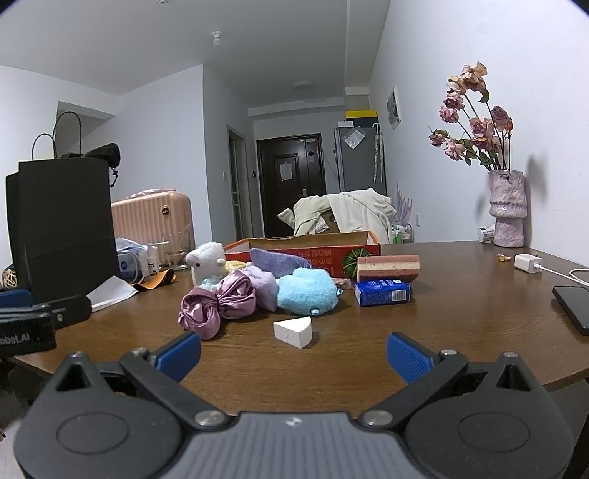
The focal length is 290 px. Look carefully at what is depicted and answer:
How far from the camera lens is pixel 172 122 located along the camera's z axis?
295.3 cm

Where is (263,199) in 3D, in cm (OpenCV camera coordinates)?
(-56.8, -74.3, 519.9)

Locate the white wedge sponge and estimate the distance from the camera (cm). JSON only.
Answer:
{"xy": [294, 332], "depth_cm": 28.9}

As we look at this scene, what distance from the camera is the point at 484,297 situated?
358 mm

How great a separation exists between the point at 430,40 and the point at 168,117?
2868 millimetres

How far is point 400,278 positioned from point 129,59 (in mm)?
3403

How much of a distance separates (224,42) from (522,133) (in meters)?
2.901

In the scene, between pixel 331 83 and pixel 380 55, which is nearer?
pixel 380 55

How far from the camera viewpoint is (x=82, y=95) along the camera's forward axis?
7.932 feet

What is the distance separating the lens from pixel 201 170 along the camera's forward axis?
3000 millimetres

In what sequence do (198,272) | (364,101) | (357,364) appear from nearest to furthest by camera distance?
(357,364)
(198,272)
(364,101)

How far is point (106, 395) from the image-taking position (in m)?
0.051

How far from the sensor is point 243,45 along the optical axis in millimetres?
2573

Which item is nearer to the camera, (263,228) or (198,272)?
(198,272)

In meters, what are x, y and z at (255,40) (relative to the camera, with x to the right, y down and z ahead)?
(-0.411, -2.147, 2.513)

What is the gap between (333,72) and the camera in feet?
11.294

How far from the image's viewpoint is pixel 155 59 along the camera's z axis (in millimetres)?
2453

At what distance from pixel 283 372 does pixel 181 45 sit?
3.234 meters
